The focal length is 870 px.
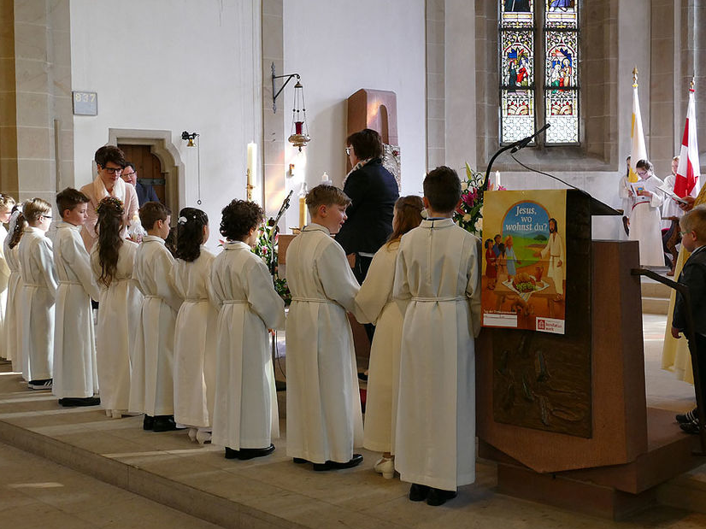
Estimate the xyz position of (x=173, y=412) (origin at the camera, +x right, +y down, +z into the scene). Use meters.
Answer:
(-1.16, 0.96, 5.66)

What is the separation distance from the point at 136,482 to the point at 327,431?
3.72 ft

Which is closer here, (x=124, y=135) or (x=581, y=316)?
(x=581, y=316)

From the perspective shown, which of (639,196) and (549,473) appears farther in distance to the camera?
(639,196)

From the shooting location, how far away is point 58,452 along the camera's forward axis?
18.0ft

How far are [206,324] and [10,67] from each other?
17.4 feet

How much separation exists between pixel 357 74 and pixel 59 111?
4.57 m

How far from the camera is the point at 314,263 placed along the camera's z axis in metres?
4.55

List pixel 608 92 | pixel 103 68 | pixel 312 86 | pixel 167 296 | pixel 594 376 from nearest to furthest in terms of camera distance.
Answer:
pixel 594 376 < pixel 167 296 < pixel 103 68 < pixel 312 86 < pixel 608 92

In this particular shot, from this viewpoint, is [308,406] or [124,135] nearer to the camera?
[308,406]

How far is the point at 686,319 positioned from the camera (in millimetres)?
4280

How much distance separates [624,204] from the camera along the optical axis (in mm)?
14016

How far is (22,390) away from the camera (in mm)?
7126

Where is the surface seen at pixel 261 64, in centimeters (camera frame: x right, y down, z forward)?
(-126, -274, 1193)

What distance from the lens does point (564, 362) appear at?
12.6 feet

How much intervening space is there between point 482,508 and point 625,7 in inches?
499

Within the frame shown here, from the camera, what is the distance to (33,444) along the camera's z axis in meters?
5.74

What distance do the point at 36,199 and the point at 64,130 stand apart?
3156 mm

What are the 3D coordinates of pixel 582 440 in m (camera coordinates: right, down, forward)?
(1.00, 0.77, 3.81)

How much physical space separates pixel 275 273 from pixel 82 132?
5.04 metres

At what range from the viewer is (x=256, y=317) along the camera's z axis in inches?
193

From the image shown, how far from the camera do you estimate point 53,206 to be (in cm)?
970

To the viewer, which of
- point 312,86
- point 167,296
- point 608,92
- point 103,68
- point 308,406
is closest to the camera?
point 308,406
